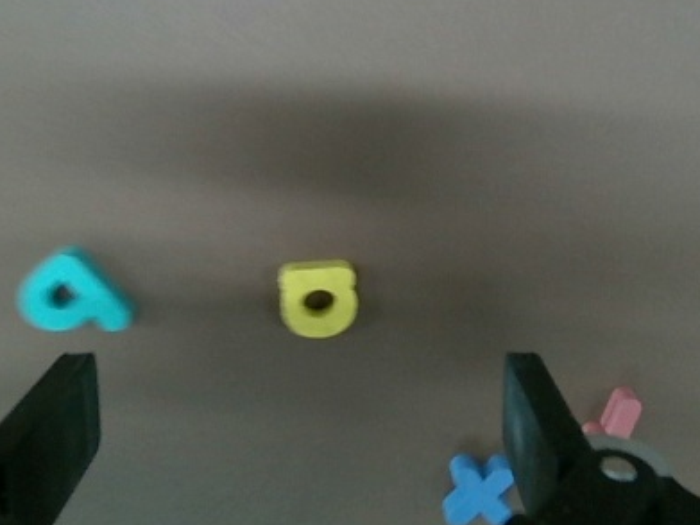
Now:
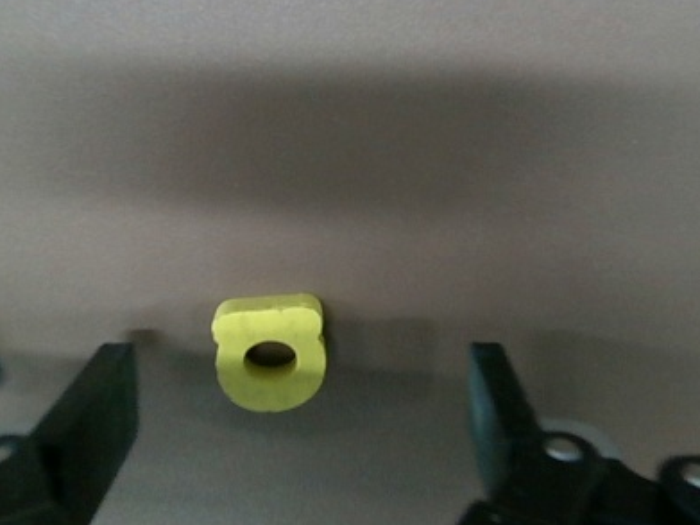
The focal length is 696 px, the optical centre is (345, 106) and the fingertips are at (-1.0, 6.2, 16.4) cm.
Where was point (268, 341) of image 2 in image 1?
[318, 290]
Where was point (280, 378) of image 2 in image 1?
[325, 316]
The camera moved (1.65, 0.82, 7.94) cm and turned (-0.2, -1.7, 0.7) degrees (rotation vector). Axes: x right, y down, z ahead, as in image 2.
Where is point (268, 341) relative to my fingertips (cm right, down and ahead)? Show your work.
Match in image 1: (318, 290)
Lens distortion: small
Without the rotation = (318, 290) rotated by (0.2, 1.7, -0.7) degrees = (341, 287)
Disparity in x = 341 - 268 = 73 px
Pixels from centre = 341 - 345 = -4 px
Depth = (focal length · move right - pixels from centre · move ahead) / disparity = (696 · 1.65 - (-4) · 7.94) / 73 = (1148.4 - (-31.76)) / 73 = 1180.16 / 73 = 16.2 cm
Right of the camera = (x - centre x) · depth / focal length = (268 - 345) · 16.2 / 696 = -1.8 cm
Down from the camera = (y - centre y) · depth / focal length = (341 - 106) · 16.2 / 696 = 5.5 cm
From the fingertips = (right, down, depth) - fingertips = (-1.8, 5.5, 16.2) - (-1.0, 6.2, 16.4) = (-0.8, -0.7, -0.2) cm
If I closed now, would that point be between the fingertips? yes
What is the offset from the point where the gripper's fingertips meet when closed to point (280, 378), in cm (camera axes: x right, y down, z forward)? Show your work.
Match in image 1: (325, 316)
Lens distortion: small
Without the rotation = (325, 316) rotated by (0.2, 1.7, -0.7) degrees = (348, 313)
Disparity in x = 348 - 280 = 68 px
Pixels from centre = 348 - 345 = 3 px
Depth = (focal length · move right - pixels from centre · move ahead) / disparity = (696 · 1.65 - 3 · 7.94) / 68 = (1148.4 - 23.82) / 68 = 1124.58 / 68 = 16.5 cm
Right of the camera = (x - centre x) · depth / focal length = (280 - 345) · 16.5 / 696 = -1.5 cm
Down from the camera = (y - centre y) · depth / focal length = (378 - 106) · 16.5 / 696 = 6.4 cm
From the fingertips = (right, down, depth) - fingertips = (-1.5, 6.4, 16.5) - (-1.0, 6.2, 16.4) = (-0.5, 0.2, 0.1) cm
If I closed now, would that point be between the fingertips? yes
